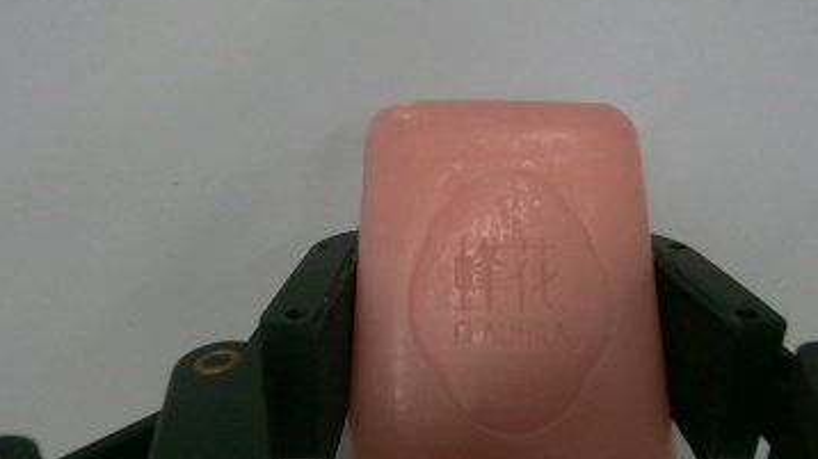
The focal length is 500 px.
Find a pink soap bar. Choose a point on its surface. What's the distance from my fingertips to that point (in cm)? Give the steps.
Where the fingertips would meet: at (485, 273), depth: about 11.4 cm
Pink soap bar: at (508, 405), depth: about 7.2 cm
Ahead = object depth - fingertip depth = 7.2 - 11.4 = -4.2 cm
Right of the fingertips: about 0.0 cm
Down from the fingertips: about 1.7 cm
Distance = sqrt(ahead^2 + right^2 + down^2) = sqrt((-4.2)^2 + 0.0^2 + 1.7^2) = 4.5 cm
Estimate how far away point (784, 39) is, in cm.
12.8
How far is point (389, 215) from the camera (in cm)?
8.0
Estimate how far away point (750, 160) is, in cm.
11.8
